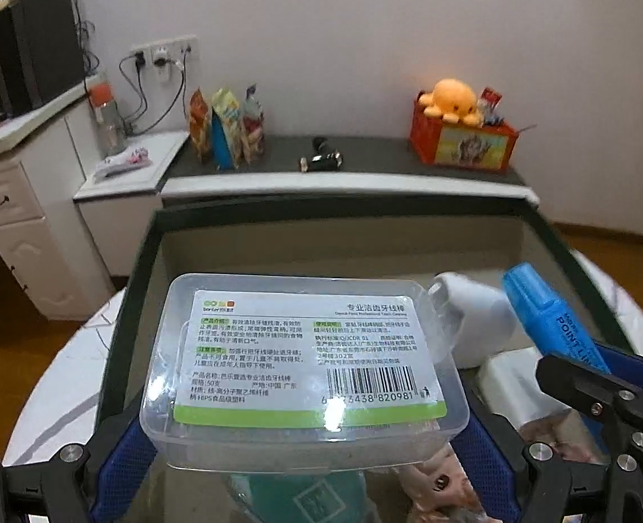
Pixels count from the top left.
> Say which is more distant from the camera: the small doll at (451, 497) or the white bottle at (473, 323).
the white bottle
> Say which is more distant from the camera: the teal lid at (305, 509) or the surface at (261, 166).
the surface at (261, 166)
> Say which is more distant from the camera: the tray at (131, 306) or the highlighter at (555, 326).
the tray
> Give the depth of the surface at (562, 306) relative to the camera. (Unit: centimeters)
13.2 centimeters
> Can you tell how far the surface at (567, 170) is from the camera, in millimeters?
1300 millimeters
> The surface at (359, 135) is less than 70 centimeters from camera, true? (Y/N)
N
